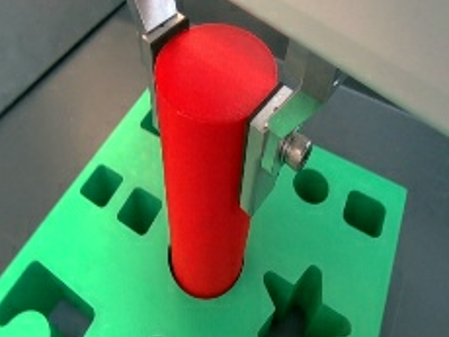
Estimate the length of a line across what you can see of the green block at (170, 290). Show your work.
Actual size ~ 24.3 cm
Edge pixels: (14, 259), (378, 332)
Size in the image = sqrt((378 - 14)**2 + (332 - 259)**2) = 371 px
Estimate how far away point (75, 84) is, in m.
0.378
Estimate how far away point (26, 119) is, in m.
0.353
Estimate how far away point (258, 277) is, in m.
0.201
